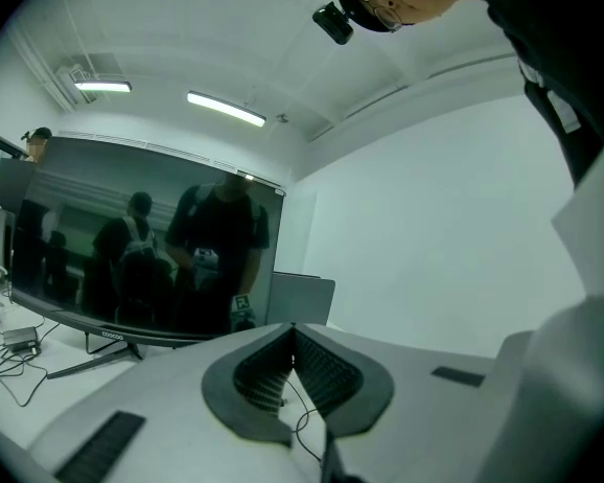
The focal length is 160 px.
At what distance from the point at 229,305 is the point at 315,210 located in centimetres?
209.6

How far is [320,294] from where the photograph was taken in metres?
0.55

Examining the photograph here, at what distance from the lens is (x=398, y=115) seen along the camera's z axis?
5.008ft

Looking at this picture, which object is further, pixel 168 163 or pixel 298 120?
pixel 298 120

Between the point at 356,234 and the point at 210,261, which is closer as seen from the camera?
the point at 210,261

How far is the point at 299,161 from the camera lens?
2.99 m

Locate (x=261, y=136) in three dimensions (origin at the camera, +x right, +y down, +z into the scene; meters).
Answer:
(-0.719, -1.947, 2.555)

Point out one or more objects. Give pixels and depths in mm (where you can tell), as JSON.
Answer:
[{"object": "small light logo", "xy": [107, 338]}, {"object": "monitor", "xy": [147, 242], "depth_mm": 210}]

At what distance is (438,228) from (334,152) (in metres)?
2.07

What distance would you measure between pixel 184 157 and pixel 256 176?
1229 millimetres

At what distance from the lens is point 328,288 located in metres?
0.57

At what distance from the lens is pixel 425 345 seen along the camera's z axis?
0.88 meters

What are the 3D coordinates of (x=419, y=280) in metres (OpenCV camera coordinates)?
(0.912, 0.295, 1.050)

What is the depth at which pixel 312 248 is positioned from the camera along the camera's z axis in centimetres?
217.6

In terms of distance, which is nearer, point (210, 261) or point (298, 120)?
point (210, 261)

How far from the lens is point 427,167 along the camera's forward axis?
108.4 centimetres

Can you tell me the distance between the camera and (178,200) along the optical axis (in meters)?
0.24

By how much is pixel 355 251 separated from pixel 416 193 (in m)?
0.79
